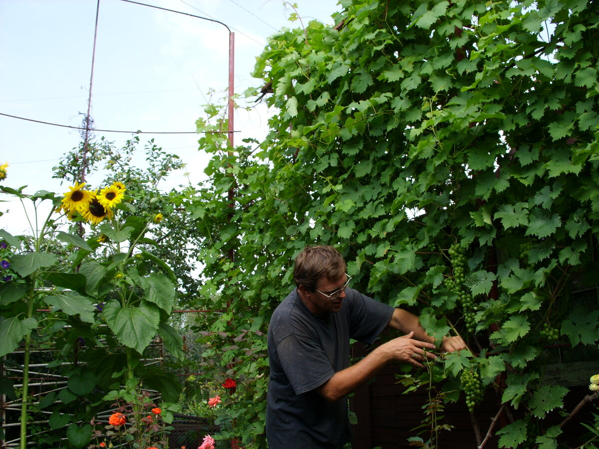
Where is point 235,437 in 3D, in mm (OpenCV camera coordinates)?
(-508, 1685, 4281)

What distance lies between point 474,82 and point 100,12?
1157 centimetres

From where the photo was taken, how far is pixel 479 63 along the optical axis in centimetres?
255

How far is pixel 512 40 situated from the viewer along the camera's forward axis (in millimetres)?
2369

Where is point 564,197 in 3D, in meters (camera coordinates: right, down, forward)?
(1.05, -0.11, 2.15)

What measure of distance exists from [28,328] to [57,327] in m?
0.64

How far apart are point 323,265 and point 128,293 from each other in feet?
8.59

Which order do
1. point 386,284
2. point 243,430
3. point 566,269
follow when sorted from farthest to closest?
point 243,430 → point 386,284 → point 566,269

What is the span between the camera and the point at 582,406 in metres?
2.14

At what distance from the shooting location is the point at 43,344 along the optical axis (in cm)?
590

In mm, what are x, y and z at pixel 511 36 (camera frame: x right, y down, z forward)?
(922, -820, 2354)

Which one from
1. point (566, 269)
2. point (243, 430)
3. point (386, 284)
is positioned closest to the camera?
point (566, 269)

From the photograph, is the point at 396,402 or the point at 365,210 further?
the point at 396,402

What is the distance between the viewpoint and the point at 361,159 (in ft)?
10.6

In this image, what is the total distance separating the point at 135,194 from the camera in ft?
25.5

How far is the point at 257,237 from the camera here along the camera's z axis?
430 cm

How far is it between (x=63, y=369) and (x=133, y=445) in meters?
1.35

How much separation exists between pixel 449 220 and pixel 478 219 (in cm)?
24

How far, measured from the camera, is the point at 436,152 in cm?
265

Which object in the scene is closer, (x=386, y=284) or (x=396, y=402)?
(x=386, y=284)

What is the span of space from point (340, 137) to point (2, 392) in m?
3.46

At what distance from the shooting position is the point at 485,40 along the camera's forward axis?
2.40 metres

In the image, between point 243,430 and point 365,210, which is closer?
point 365,210
